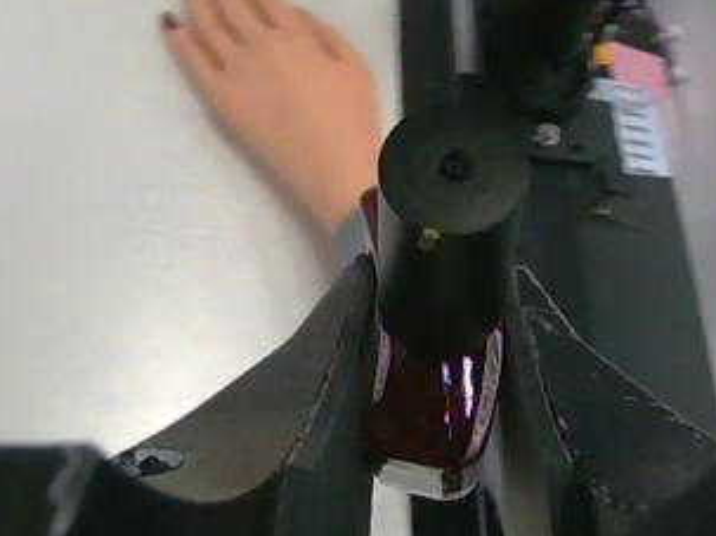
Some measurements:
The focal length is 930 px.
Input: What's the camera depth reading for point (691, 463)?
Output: Roughly 7.3 centimeters.
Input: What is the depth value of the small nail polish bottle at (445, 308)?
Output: Maybe 10.6 centimeters.
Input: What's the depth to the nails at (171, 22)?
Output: It's roughly 52.0 centimeters from the lens.
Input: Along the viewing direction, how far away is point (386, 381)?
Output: I'd say 12.0 centimeters.
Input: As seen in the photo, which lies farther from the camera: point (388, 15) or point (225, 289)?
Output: That would be point (388, 15).
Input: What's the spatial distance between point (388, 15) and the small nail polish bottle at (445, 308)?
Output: They're about 48.2 centimeters apart.
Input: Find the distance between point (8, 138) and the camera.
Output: It's about 47.4 centimeters away.
